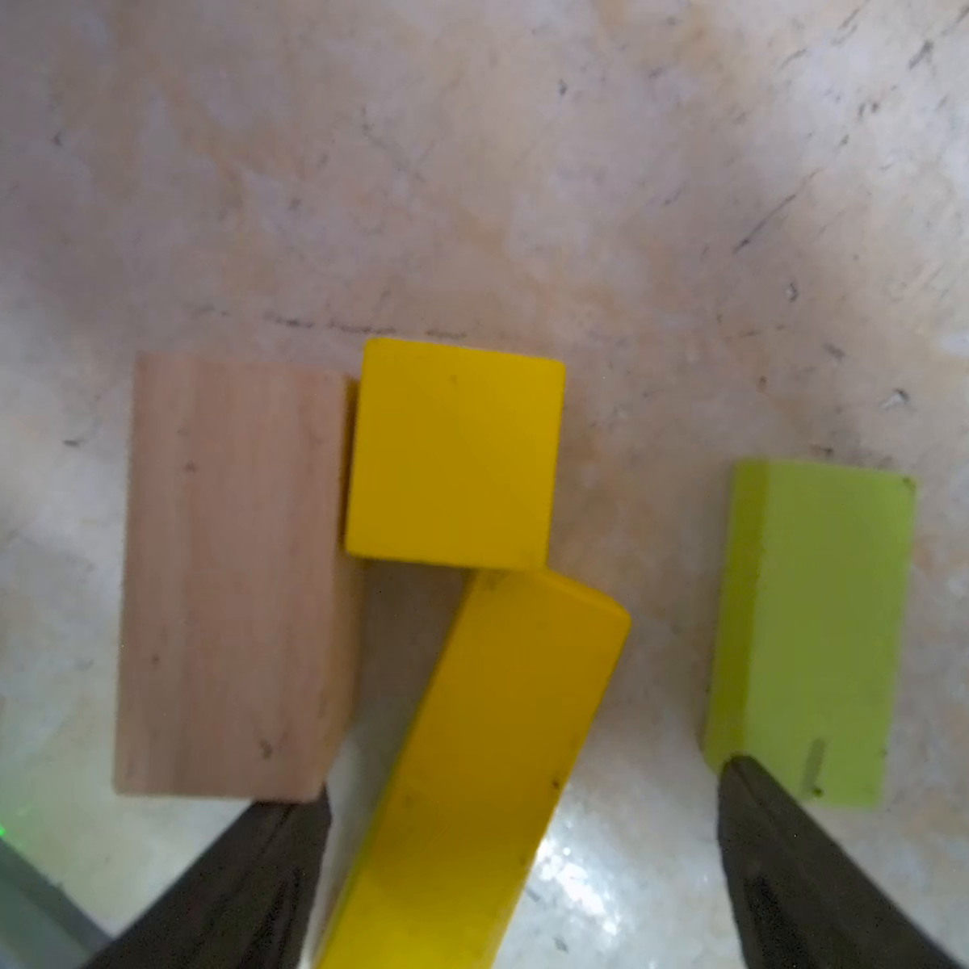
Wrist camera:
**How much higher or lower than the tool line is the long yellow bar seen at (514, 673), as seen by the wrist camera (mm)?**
16 millimetres up relative to the gripper axis.

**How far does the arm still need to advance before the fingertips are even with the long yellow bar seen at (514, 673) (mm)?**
Approximately 9 millimetres.

